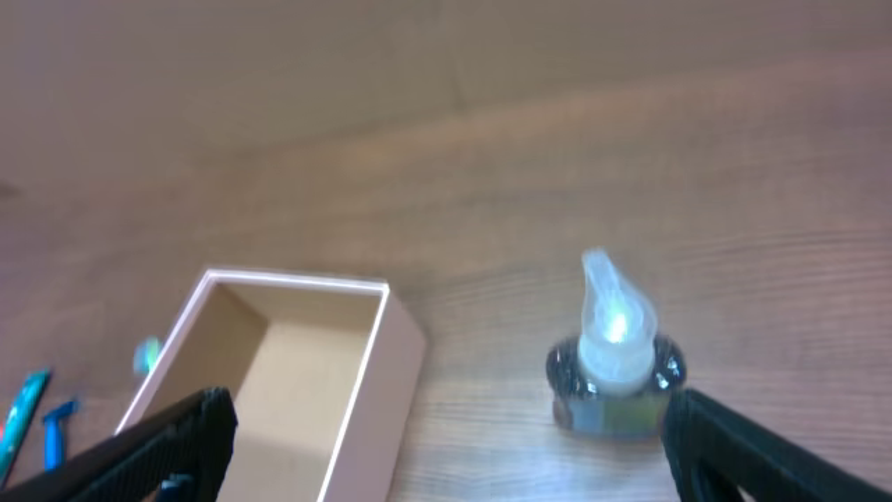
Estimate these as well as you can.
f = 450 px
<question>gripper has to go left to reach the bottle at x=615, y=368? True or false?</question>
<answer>false</answer>
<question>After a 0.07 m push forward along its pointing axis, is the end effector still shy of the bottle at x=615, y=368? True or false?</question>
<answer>true</answer>
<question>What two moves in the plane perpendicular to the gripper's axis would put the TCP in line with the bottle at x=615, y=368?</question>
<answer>right by 0.094 m; down by 0.091 m</answer>
